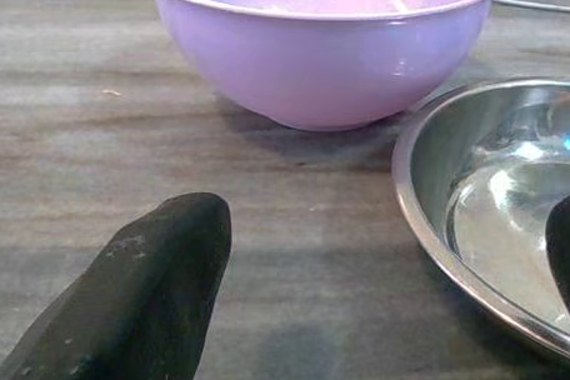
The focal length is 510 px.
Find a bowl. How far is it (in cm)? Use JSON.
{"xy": [321, 19], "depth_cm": 15.2}
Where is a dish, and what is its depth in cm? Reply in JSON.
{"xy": [518, 230], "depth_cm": 17.7}
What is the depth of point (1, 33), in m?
0.274
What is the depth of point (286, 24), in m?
0.155
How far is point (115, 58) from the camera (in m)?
0.259
